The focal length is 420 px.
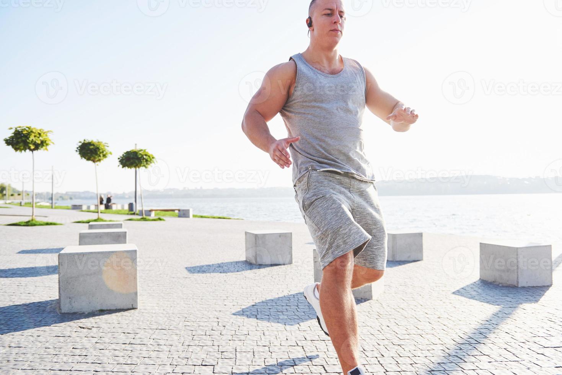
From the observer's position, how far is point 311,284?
308 cm

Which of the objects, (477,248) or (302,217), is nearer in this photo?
(302,217)

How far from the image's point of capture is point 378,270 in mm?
2803

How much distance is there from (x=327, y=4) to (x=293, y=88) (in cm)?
59

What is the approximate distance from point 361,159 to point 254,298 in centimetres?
321

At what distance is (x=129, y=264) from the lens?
193 inches

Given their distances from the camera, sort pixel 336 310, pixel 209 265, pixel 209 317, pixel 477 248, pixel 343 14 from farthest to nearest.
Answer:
pixel 477 248, pixel 209 265, pixel 209 317, pixel 343 14, pixel 336 310

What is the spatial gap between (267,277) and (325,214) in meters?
4.79

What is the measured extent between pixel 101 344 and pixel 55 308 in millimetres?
1663

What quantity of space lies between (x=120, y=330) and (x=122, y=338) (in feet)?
0.97

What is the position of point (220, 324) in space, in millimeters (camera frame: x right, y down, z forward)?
(-602, 1361, 4211)

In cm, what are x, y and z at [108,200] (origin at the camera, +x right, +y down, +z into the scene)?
(-1748, 130, 4278)

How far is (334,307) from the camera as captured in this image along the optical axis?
7.48 ft

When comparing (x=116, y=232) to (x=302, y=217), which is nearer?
(x=302, y=217)

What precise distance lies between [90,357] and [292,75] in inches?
103

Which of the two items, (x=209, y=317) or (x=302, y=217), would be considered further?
(x=209, y=317)

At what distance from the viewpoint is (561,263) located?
845 centimetres

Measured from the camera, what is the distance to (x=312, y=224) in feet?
8.02

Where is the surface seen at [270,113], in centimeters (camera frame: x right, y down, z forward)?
(-7, -47, 269)

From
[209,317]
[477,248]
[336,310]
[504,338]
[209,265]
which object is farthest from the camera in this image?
[477,248]

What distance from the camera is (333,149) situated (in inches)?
102

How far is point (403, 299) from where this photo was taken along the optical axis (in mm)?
5316

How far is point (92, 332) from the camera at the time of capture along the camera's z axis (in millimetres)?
3963
